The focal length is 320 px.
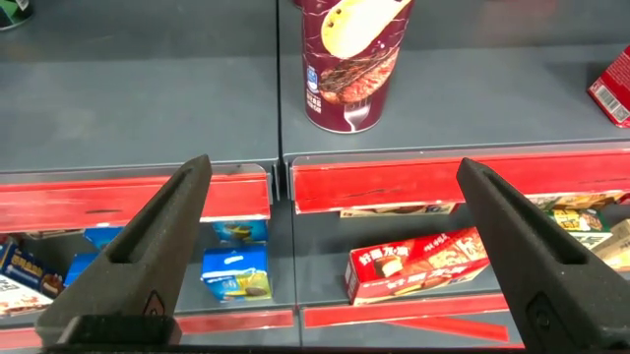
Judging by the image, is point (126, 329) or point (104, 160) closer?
point (126, 329)

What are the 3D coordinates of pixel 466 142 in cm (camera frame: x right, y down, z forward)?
(11.5, -2.6, 24.1)

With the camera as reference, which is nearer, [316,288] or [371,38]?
[371,38]

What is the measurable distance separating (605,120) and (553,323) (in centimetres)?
26.5

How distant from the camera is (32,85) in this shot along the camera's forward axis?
29.2 centimetres

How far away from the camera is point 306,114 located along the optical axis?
10.05 inches

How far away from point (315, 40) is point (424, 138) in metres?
0.110

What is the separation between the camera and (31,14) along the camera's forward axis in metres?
0.356

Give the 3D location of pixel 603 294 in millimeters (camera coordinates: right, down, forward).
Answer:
(63, 26, 68)

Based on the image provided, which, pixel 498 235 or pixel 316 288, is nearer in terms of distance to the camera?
pixel 498 235

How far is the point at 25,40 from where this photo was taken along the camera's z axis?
0.331 m

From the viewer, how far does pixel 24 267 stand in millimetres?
458

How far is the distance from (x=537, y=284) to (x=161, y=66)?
343mm

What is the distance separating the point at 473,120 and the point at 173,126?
24.4 cm

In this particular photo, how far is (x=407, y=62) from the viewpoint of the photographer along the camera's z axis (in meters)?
0.297

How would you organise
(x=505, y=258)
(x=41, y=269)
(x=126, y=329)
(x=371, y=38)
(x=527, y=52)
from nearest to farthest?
(x=126, y=329) < (x=505, y=258) < (x=371, y=38) < (x=527, y=52) < (x=41, y=269)

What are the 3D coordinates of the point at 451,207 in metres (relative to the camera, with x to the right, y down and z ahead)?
(0.264, 0.061, 0.615)

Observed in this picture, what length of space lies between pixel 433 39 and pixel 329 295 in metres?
0.415

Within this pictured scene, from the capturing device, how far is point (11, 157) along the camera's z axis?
0.242 metres

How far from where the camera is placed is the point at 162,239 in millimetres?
83

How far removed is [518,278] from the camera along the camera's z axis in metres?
0.087

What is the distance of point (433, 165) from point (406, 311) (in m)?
0.400

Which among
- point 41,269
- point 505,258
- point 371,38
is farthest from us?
point 41,269
